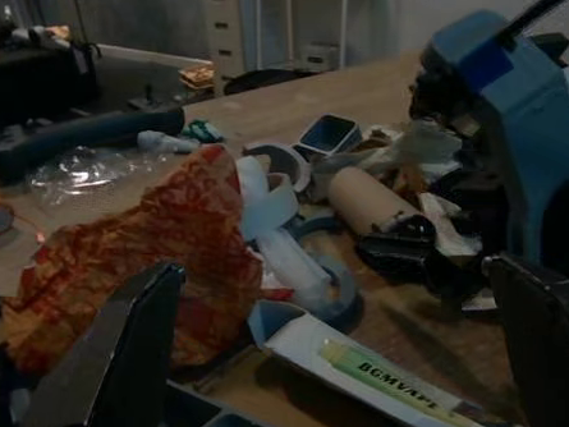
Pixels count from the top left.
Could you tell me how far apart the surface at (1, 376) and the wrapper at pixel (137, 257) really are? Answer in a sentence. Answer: The surface at (1, 376) and the wrapper at pixel (137, 257) sit about 3.3 inches from each other.
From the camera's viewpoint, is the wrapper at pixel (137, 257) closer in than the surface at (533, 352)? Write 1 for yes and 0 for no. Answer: 0
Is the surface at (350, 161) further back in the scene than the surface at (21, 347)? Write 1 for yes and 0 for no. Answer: 1
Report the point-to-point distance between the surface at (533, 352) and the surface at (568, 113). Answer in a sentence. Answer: Going straight from the surface at (533, 352) to the surface at (568, 113) covers 7.0 inches.
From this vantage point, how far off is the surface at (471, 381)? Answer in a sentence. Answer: The camera is separated from the surface at (471, 381) by 10.8 inches.
